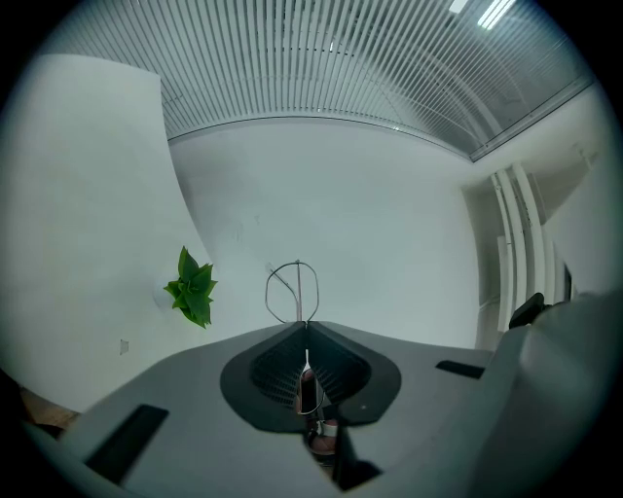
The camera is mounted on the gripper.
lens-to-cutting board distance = no cutting board visible
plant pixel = <192, 287>
